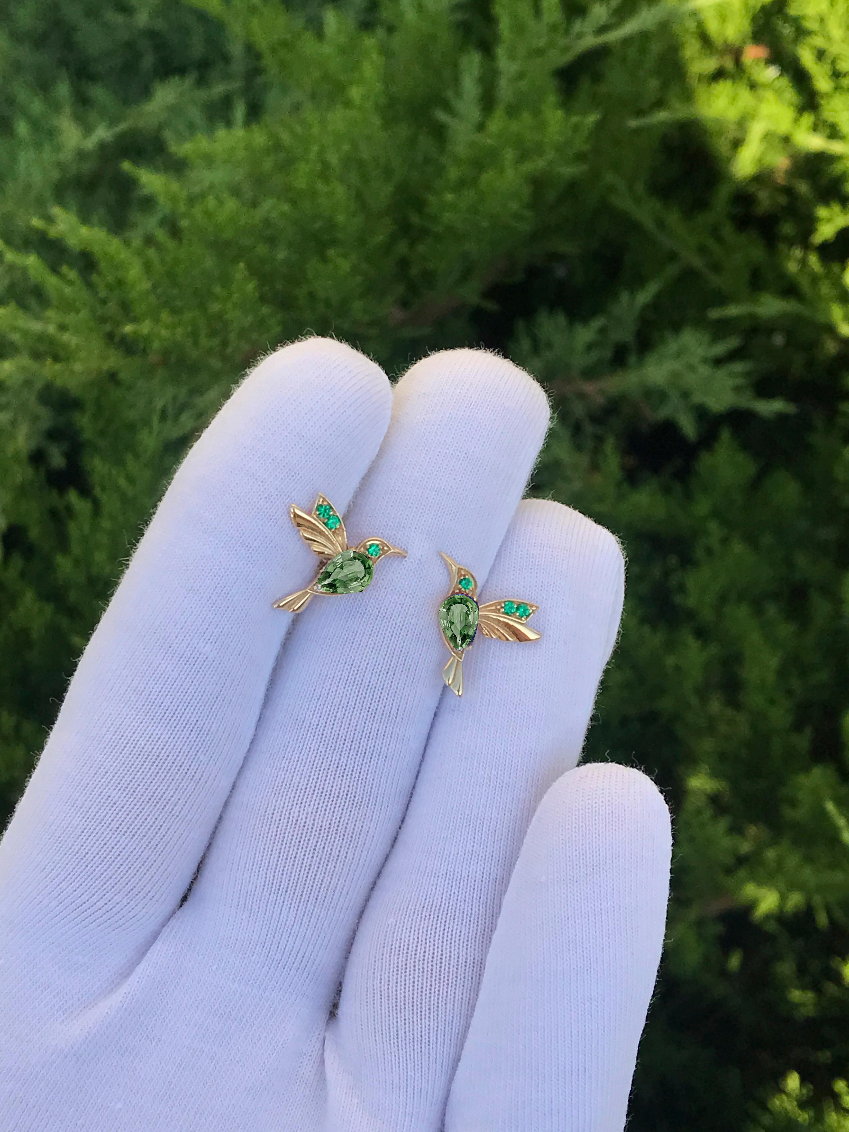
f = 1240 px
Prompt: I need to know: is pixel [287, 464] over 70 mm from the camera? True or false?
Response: True.

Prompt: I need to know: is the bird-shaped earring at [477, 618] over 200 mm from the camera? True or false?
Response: False.

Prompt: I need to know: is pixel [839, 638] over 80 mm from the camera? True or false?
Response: True.

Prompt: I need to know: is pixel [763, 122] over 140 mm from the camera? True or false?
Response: True.

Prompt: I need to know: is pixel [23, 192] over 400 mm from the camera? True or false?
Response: False.

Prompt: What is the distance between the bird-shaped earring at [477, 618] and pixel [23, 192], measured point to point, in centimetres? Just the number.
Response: 10.6

